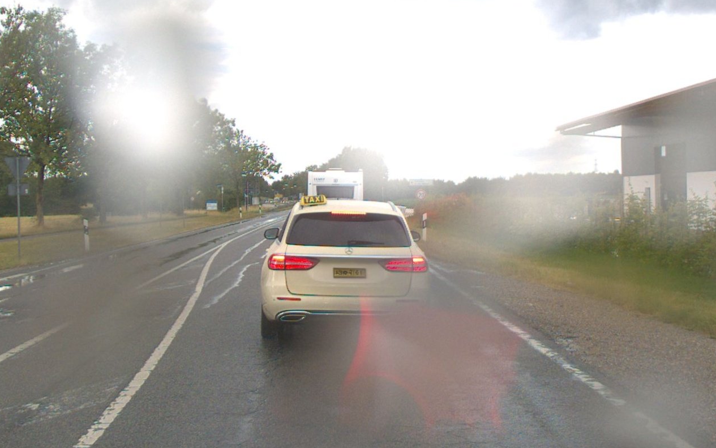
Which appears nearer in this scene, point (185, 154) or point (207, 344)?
point (207, 344)

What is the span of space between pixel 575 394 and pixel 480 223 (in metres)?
40.6

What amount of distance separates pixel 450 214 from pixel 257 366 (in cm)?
4990

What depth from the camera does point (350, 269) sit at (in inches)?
357

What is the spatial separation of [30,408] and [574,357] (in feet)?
16.6

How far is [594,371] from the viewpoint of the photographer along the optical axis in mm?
8352

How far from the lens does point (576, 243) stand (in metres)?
29.8

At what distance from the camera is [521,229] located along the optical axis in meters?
36.7

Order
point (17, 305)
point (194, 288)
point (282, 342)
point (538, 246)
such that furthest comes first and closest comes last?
point (538, 246) → point (194, 288) → point (17, 305) → point (282, 342)

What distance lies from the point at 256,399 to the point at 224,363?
1.99 feet

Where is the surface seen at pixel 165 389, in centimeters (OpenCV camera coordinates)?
(-154, 126, 731)

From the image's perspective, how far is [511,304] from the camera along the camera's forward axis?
564 inches

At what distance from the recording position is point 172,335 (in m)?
10.1

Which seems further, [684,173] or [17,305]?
[684,173]

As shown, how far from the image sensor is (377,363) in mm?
8741

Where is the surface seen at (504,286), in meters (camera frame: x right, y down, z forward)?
(2.67, 1.08, 16.75)

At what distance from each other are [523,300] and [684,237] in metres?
7.60

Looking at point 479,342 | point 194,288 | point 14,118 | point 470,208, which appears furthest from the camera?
point 470,208

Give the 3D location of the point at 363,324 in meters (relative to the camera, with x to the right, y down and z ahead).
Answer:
(0.05, 0.95, 9.08)

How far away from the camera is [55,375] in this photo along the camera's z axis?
7981 mm

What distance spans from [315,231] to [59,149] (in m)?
49.0

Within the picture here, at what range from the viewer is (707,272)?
19.5 metres

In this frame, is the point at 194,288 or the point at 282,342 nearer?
the point at 282,342
